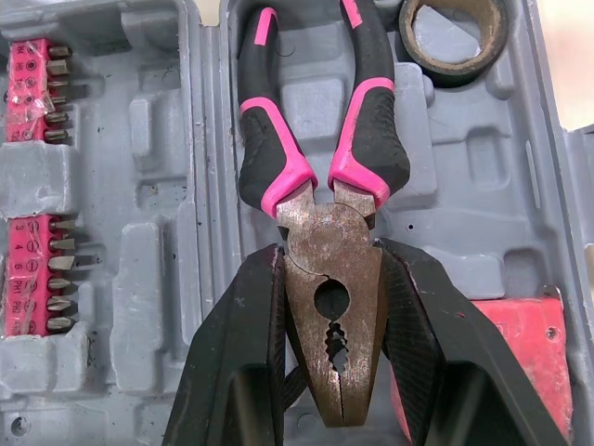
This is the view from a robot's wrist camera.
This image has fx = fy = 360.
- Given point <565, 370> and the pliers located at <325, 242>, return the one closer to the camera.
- The pliers located at <325, 242>, it seems.
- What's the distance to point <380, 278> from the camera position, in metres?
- Maybe 0.084 metres.
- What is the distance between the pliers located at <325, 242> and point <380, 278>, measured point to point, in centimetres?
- Estimated: 1.5 centimetres.
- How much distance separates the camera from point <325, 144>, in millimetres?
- That's 144 millimetres.
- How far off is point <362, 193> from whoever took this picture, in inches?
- The camera is 3.8 inches from point <362, 193>.
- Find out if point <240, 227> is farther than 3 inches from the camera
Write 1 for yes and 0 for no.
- 1
